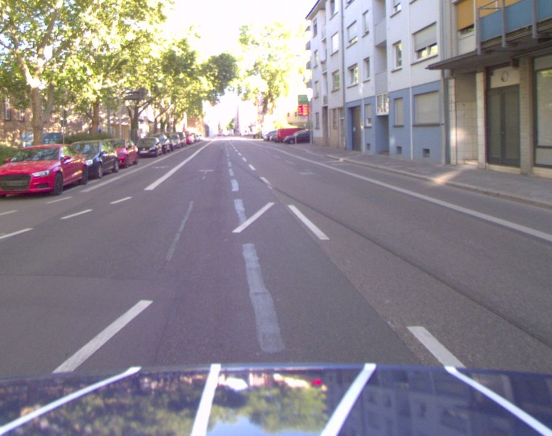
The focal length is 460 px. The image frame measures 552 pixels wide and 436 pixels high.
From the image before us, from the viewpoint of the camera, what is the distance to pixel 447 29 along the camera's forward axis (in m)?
17.4

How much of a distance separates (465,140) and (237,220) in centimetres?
1208

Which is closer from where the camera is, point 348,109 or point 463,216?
point 463,216

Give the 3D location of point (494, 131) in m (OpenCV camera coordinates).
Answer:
(6.90, -2.93, 15.54)

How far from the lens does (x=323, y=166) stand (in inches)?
838

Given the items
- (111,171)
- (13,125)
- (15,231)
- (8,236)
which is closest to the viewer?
(8,236)

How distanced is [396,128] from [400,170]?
5917 millimetres

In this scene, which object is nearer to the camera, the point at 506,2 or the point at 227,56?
the point at 506,2

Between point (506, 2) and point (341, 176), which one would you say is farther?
point (341, 176)

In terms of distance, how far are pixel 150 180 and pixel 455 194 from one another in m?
9.87

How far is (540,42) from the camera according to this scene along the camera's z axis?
10.8 m

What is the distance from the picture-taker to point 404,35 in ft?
69.7

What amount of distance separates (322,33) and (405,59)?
19.2m

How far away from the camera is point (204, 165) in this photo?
2222cm

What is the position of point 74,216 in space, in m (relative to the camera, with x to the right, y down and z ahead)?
(-4.35, -0.03, 9.43)

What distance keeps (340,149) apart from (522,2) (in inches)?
813

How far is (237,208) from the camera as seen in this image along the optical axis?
10129 mm

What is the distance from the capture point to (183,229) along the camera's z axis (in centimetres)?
807

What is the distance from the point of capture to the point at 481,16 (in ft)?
41.6

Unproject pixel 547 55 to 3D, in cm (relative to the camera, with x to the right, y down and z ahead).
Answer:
(708, -440, 1259)

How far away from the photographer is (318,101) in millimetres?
41384

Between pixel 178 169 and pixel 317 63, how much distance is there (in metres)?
26.1

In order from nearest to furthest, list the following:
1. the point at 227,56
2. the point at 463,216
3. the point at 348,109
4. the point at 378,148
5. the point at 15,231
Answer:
the point at 15,231 → the point at 463,216 → the point at 378,148 → the point at 348,109 → the point at 227,56
